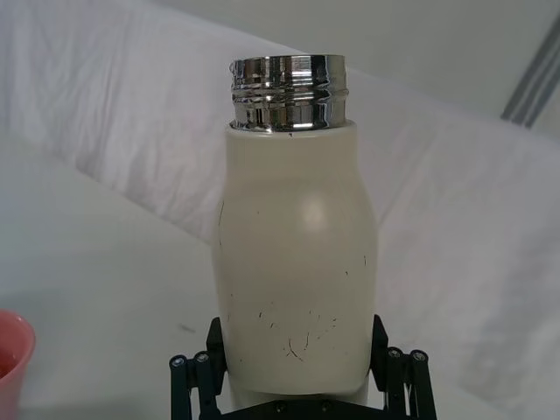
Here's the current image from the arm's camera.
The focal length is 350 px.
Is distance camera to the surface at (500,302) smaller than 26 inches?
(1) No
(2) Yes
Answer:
(2) Yes
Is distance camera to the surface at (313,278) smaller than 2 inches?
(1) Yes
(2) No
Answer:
(2) No
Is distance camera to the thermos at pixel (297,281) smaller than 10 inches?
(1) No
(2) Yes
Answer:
(2) Yes
